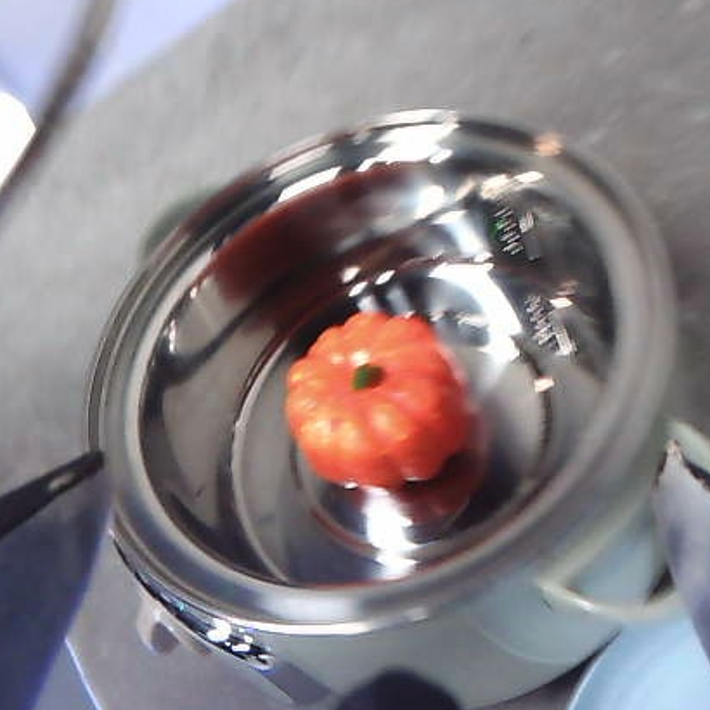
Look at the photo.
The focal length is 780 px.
Where does the steamer sit, left or right, with respect to the gripper? Answer in a sentence. It's right for the steamer.
how far ahead along the gripper direction is the pumpkin
Answer in centimetres. Tell me briefly. Looks like 17.2 cm.
